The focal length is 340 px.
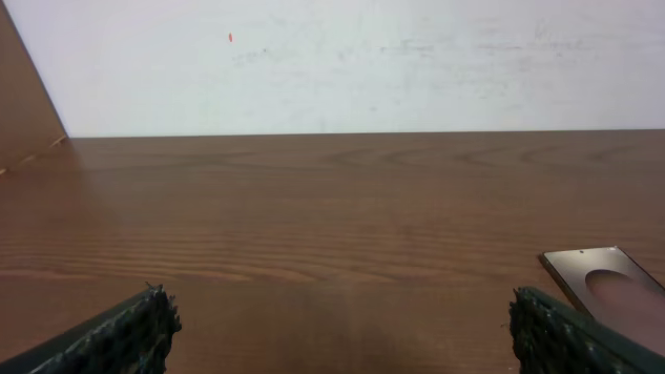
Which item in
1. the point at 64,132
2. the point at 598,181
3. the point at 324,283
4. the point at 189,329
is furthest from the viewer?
the point at 64,132

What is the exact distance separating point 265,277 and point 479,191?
287 mm

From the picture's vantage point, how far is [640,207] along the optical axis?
0.39m

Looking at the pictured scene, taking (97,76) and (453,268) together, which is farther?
(97,76)

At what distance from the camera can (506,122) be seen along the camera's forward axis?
58.7 cm

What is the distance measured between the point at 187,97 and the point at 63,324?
1.354ft

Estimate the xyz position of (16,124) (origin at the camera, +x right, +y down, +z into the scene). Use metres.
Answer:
(-0.519, -0.103, 0.561)

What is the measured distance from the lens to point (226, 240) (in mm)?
373

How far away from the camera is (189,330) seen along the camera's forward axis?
27.8 centimetres

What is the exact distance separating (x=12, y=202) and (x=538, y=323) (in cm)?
61.0

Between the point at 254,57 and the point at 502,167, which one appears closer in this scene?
the point at 502,167

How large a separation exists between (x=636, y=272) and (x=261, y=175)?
430mm

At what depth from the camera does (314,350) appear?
0.26 metres

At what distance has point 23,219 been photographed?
423mm

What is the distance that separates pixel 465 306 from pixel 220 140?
48.4 centimetres

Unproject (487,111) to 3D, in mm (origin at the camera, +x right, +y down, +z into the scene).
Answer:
(266, -128, 579)

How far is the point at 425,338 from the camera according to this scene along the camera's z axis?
0.26 m

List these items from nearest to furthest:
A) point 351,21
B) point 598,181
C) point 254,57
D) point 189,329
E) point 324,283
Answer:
point 189,329, point 324,283, point 598,181, point 351,21, point 254,57

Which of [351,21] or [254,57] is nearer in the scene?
[351,21]

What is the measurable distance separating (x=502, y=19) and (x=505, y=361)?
1.573 ft

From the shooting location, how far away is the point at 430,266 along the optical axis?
1.076ft

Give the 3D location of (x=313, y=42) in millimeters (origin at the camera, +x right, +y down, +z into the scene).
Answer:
(-30, -228, 539)

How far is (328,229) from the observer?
1.253ft
